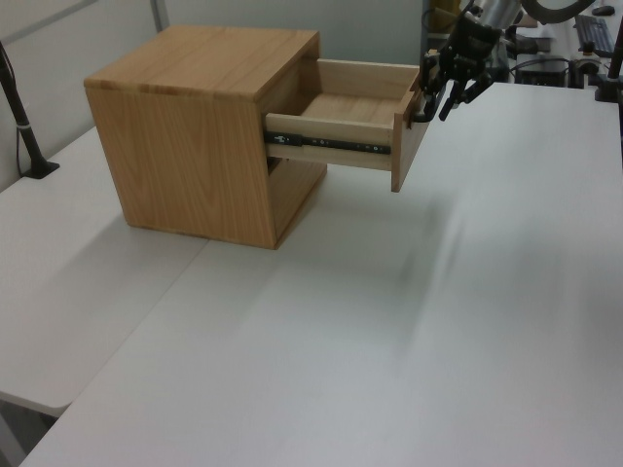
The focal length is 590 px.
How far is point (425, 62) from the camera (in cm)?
99.4
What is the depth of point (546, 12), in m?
0.808
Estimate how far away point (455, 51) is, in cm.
97.3
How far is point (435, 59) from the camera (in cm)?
100.0
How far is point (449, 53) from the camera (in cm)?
98.7
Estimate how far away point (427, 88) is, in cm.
102.2
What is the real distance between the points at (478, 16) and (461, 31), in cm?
3.8
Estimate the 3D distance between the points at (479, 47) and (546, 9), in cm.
15.8
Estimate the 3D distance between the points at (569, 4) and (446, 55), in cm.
23.2
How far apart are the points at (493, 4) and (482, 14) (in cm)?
2.0
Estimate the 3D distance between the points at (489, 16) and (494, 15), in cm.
0.7
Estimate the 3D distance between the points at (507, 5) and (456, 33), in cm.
8.9
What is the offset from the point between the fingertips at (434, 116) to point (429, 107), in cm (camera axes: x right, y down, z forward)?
-1.2, -1.2, -1.8
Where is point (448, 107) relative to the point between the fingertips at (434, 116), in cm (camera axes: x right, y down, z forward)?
2.1, -1.2, -1.7
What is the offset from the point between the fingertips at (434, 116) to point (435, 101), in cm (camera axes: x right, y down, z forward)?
-0.4, -2.0, -3.0
